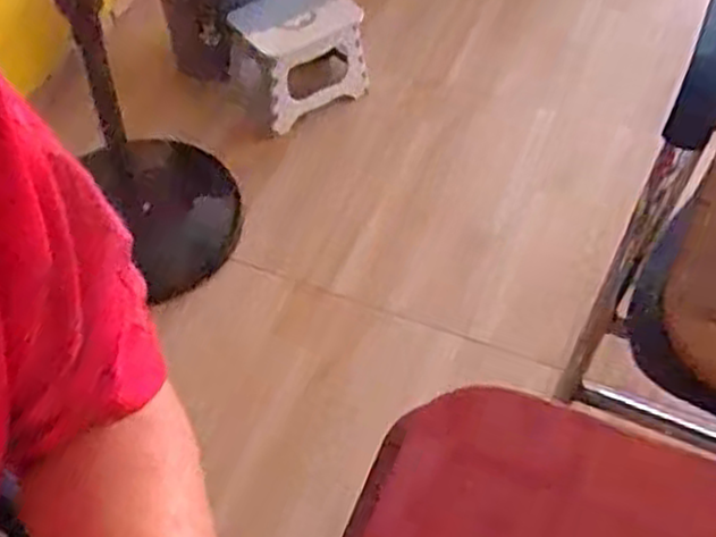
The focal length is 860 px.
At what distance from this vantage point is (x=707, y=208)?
91.3cm

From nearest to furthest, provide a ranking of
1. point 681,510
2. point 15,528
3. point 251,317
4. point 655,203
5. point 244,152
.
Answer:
point 681,510 < point 15,528 < point 655,203 < point 251,317 < point 244,152

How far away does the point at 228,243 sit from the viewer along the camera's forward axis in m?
1.536

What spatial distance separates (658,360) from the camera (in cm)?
89.4

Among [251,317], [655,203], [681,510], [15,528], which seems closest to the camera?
[681,510]

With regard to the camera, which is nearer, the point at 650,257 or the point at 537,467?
the point at 537,467

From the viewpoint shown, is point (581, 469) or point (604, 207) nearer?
point (581, 469)

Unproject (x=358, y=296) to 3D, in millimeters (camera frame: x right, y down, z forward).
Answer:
(-3, 48, 1461)

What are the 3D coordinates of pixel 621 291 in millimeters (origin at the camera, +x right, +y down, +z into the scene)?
(267, 24, 923)

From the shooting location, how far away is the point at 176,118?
1.747m

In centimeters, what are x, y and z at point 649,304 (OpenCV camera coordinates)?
(28.8, 3.7, 90.3)

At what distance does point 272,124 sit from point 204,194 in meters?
0.190

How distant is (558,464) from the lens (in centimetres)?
49.2

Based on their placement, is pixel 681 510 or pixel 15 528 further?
pixel 15 528

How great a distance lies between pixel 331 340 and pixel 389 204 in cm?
30.1

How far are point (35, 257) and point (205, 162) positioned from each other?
131.4 cm

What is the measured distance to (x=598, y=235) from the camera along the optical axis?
1.583 m

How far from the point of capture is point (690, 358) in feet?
2.877

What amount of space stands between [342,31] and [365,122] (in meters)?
0.194

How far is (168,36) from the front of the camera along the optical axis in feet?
5.481

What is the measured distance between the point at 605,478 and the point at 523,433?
50 mm

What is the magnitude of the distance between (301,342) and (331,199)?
0.306m

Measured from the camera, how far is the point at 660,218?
857 mm
